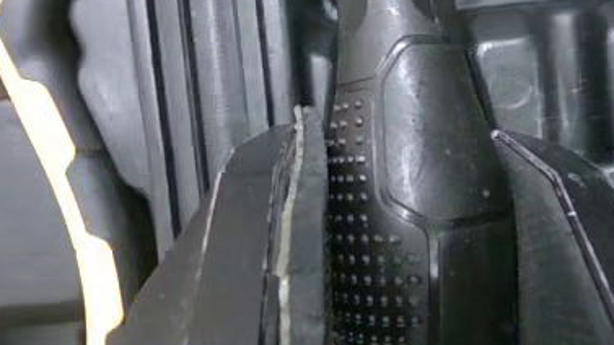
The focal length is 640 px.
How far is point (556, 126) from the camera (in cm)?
10.4
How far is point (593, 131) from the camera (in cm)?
10.4
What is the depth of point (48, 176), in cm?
11.5
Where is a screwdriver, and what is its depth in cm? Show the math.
Pixel: (422, 210)
Opposite edges: (330, 120), (482, 111)
Size in pixels = sqrt((482 - 330)^2 + (120 - 111)^2) = 152 px
Actual size ≈ 2.0 cm
Depth = focal length * actual size / size in pixels = 640 * 2.0 / 152 = 8.4 cm
